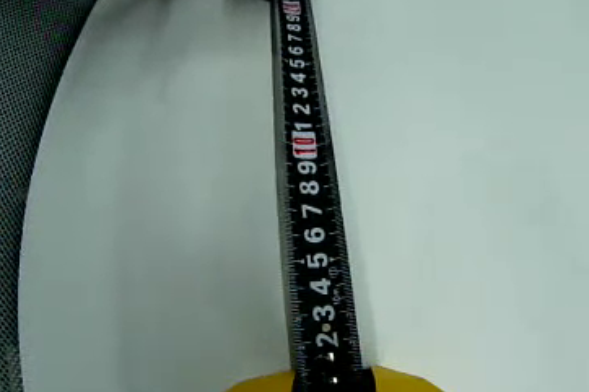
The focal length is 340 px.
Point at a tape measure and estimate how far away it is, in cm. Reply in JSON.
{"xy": [314, 249], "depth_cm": 12.3}
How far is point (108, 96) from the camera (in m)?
0.182
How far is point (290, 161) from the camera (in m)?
0.135
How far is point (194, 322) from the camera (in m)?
0.135
